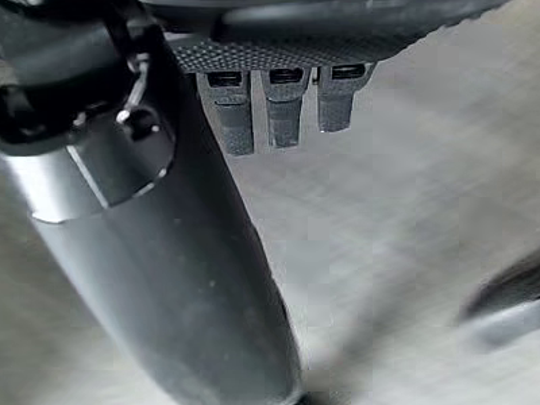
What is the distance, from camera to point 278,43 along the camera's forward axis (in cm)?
6.7

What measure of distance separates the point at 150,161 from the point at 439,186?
0.56 meters

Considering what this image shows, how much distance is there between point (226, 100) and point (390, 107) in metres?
0.49

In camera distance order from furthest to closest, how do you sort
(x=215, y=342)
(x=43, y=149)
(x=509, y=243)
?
(x=509, y=243) > (x=215, y=342) > (x=43, y=149)

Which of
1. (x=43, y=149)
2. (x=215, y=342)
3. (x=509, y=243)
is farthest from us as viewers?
(x=509, y=243)

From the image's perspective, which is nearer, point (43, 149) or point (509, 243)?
point (43, 149)

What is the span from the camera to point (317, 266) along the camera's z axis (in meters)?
0.59

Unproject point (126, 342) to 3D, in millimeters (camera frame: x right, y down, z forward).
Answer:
(-29, 28, 82)

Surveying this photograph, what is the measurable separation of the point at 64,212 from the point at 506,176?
592 mm

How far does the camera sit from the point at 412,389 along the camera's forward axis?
22.64 inches

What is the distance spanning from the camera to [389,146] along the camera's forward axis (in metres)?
0.57

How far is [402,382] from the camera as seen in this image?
57.7 centimetres

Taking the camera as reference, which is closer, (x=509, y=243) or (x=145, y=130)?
(x=145, y=130)

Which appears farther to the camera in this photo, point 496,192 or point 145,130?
point 496,192

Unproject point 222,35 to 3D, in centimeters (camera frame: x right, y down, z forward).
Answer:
(-0.8, -2.6, 6.3)

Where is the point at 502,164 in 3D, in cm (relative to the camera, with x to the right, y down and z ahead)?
(29.9, -5.1, 54.9)

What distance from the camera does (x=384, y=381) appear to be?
0.58m

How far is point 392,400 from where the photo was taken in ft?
1.90

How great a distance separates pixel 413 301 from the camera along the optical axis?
0.57 m

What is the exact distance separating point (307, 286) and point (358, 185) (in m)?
0.16

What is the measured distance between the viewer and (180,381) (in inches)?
3.51

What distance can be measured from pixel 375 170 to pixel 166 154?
0.54 m

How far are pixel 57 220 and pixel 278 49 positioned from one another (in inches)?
1.82
